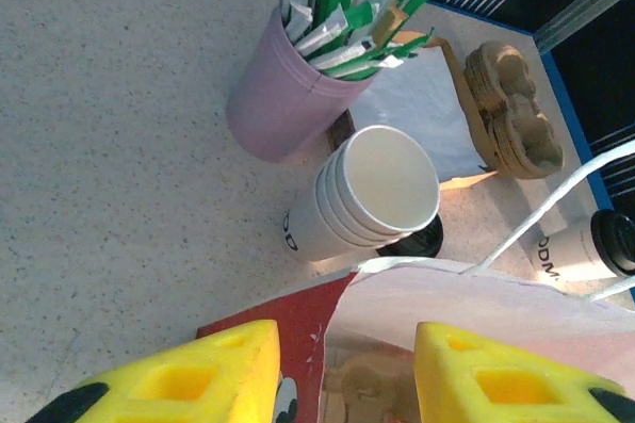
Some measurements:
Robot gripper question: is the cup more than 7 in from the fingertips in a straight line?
yes
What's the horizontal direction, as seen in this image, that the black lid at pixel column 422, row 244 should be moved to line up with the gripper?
left
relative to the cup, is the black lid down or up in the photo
down
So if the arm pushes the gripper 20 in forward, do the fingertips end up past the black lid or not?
yes
